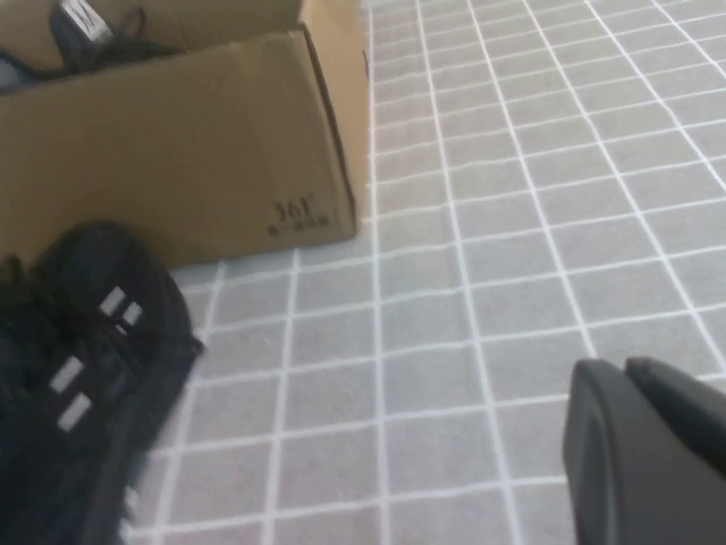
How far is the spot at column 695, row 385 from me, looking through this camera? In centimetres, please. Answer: 10 centimetres
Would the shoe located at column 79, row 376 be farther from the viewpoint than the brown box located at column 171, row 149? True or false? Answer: False
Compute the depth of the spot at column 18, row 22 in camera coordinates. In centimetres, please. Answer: 53 centimetres
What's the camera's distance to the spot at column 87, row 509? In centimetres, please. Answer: 27 centimetres
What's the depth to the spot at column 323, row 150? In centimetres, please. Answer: 37 centimetres
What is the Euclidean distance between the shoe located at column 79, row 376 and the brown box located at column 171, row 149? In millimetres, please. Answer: 134 millimetres
